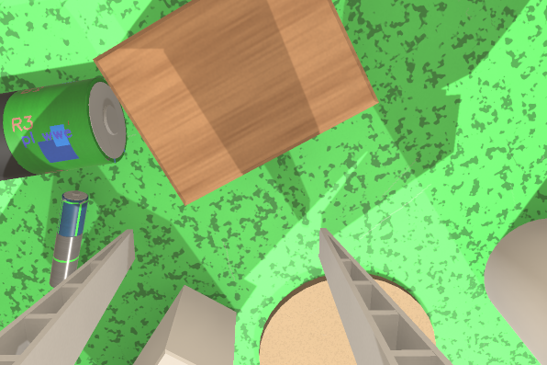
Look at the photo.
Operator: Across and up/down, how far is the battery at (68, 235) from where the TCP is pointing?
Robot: Left 0.069 metres / up 0.005 metres.
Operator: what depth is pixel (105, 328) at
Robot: 0.169 metres.
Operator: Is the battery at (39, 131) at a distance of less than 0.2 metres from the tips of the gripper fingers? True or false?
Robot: True.
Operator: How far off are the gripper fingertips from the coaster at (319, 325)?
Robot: 0.065 metres.
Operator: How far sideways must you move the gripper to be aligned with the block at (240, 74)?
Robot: Right 0.008 metres.
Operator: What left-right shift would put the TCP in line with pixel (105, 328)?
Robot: Left 0.062 metres.
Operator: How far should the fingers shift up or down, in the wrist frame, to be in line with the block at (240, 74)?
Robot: Up 0.074 metres.
